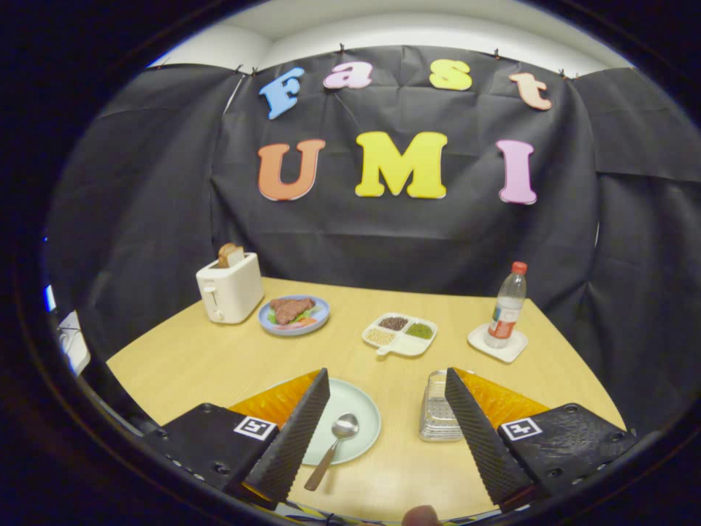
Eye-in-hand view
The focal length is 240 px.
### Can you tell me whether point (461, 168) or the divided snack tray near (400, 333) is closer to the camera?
The divided snack tray near (400, 333).

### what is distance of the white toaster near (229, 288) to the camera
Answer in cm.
52cm.

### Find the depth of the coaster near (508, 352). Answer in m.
0.38m.

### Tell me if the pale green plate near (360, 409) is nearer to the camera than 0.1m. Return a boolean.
False

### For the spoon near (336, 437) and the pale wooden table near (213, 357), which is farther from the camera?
The pale wooden table.

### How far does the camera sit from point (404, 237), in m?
0.83m.

